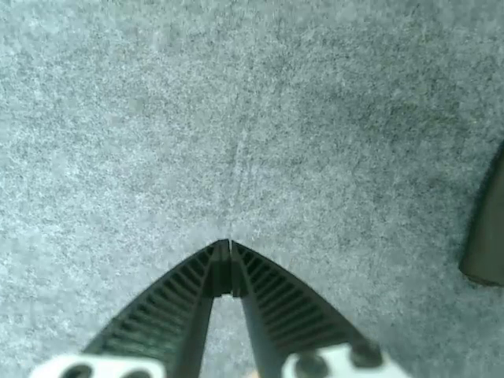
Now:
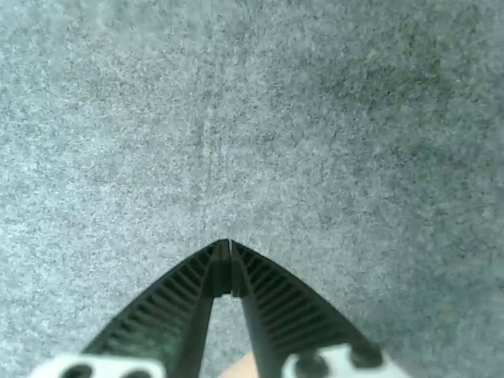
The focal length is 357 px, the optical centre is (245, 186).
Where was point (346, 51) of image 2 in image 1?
[373, 89]
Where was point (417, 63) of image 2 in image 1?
[438, 104]
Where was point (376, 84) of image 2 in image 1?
[398, 120]
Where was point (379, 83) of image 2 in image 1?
[401, 119]
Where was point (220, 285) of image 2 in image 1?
on the gripper
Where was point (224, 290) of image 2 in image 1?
on the gripper
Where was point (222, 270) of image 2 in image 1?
on the gripper
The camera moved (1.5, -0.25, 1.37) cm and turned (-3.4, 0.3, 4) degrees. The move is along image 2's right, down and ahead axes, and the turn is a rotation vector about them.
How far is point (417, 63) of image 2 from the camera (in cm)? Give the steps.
Match in image 1: (438, 104)
Lens distortion: small
Corrected for the turn = (438, 104) rotated by (3.4, -0.3, -4) degrees = (432, 68)
Parallax in x = 432 - 417 = 15 px
Pixels from centre = 432 - 245 = 187 px
Depth = (focal length * move right - pixels from centre * move ahead) / parallax = (357 * 1.5 - 187 * 1.37) / 15 = (535.5 - 256.19) / 15 = 279.31 / 15 = 18.6 cm
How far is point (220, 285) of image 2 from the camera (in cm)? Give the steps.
Match in image 1: it moves with the camera, so can't triangulate
Depth ≈ 12.0 cm
